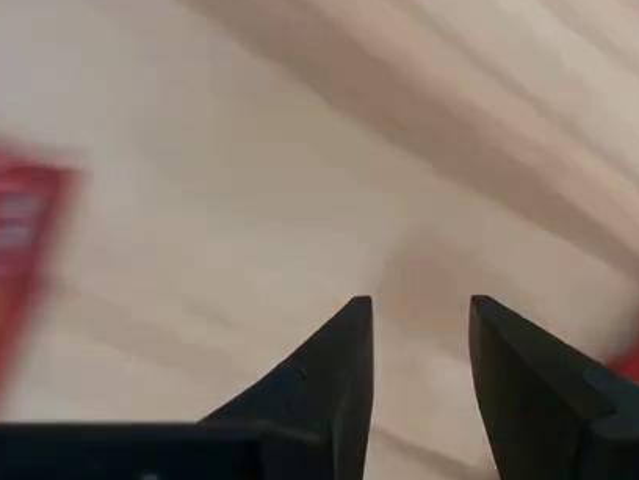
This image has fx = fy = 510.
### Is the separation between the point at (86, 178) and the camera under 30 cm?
yes

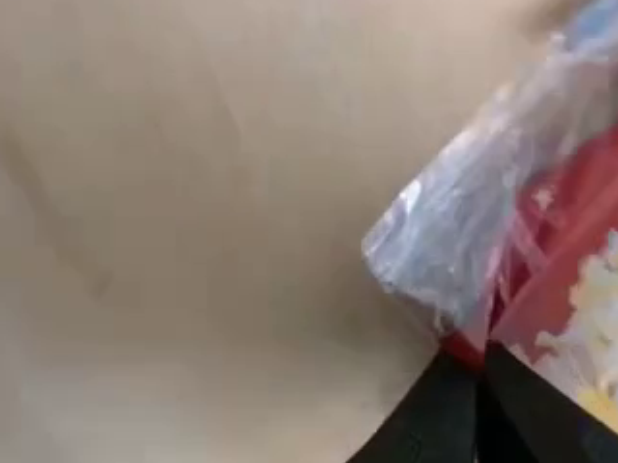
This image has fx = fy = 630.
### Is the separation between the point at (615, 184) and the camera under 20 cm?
yes

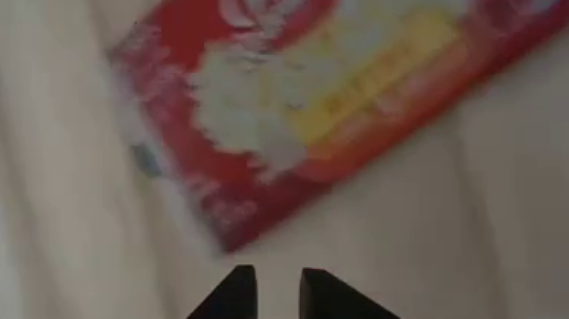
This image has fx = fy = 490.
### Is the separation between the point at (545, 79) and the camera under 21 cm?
yes

